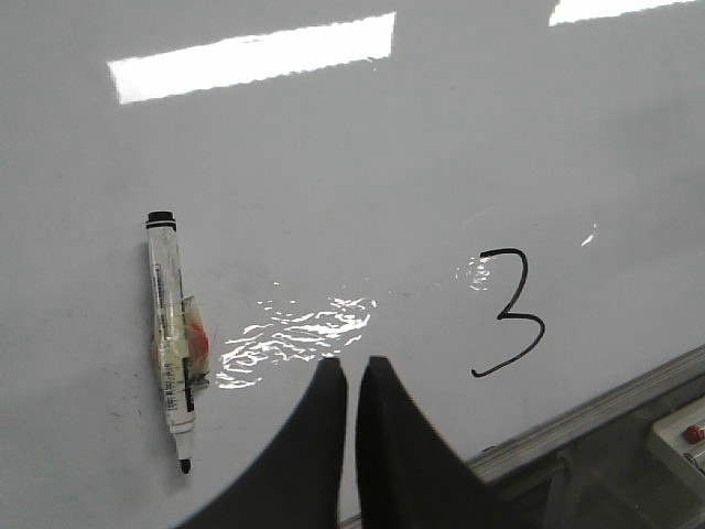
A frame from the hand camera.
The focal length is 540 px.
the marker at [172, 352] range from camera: 28 cm.
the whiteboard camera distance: 35 cm.
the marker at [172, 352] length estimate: 13 cm.
